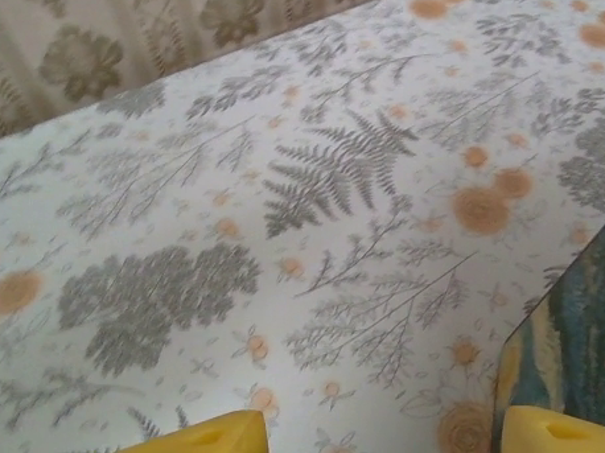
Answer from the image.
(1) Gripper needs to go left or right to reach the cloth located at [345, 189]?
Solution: left
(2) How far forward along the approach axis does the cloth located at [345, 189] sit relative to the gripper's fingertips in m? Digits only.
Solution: 0.315
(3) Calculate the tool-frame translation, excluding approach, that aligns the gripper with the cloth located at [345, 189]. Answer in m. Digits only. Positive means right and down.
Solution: [-0.027, 0.068]
